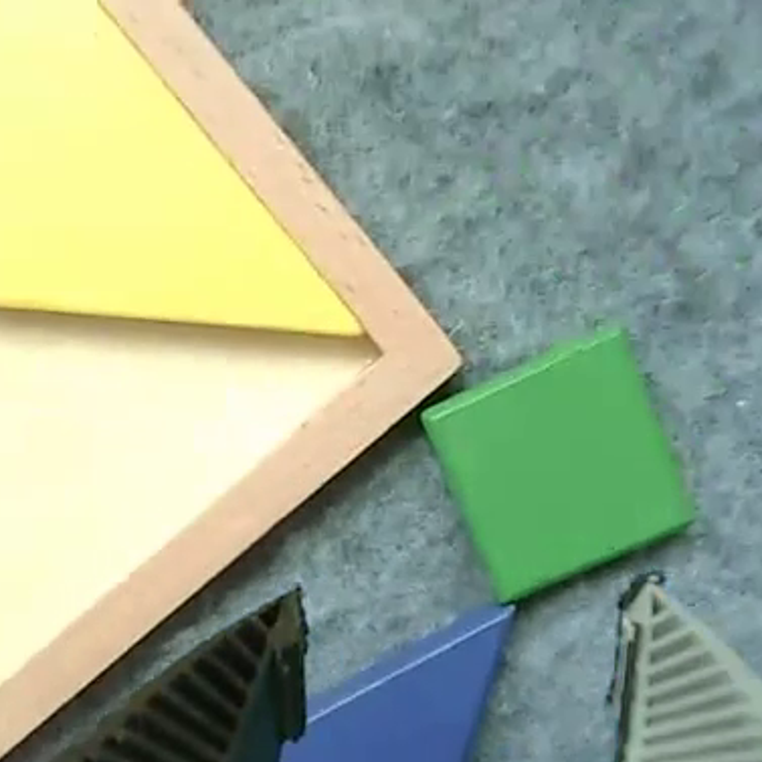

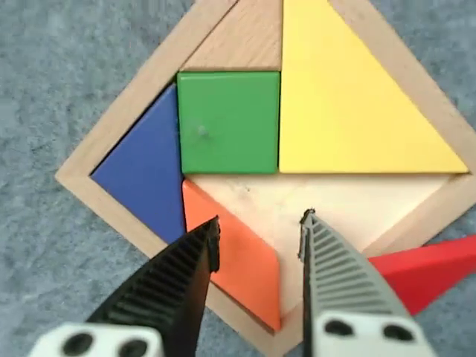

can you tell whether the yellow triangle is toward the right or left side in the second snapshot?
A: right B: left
A: right
